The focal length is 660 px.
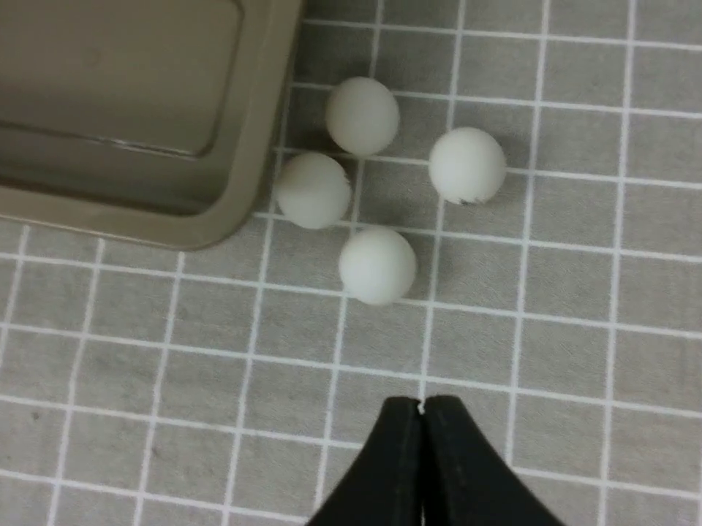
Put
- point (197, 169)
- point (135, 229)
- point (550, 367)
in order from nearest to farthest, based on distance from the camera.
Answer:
1. point (135, 229)
2. point (550, 367)
3. point (197, 169)

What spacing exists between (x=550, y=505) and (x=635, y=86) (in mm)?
231

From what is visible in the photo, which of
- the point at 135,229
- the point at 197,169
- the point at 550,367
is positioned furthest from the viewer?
the point at 197,169

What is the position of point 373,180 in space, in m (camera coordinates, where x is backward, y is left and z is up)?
(-0.377, -0.013, 0.047)

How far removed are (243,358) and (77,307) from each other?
10.2 centimetres

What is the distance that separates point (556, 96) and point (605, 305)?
0.395 feet

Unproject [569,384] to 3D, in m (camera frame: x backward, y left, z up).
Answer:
(-0.338, -0.114, -0.064)

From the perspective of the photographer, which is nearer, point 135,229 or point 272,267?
point 135,229

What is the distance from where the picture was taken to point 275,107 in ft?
0.966

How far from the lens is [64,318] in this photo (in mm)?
393

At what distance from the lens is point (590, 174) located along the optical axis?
1.170ft

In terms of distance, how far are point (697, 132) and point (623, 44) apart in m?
0.065

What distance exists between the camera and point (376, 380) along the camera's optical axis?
1.168 feet

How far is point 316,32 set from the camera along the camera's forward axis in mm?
399

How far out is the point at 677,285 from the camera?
1.109ft

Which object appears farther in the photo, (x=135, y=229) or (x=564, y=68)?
(x=564, y=68)

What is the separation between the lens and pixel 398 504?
0.263ft

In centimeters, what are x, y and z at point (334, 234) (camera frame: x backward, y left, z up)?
(-37.5, 0.9, 1.6)

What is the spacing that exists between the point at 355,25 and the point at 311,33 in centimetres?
2.6

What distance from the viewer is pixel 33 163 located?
0.411m

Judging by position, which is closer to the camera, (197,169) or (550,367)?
(550,367)

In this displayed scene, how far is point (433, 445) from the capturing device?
97mm

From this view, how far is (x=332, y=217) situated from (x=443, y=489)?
0.897 ft
